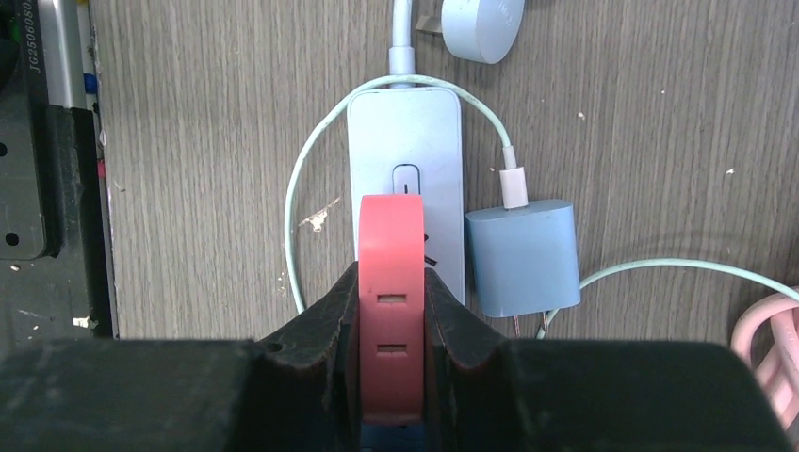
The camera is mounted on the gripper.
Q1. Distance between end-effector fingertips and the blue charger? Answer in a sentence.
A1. The separation between the fingertips and the blue charger measures 54 mm.

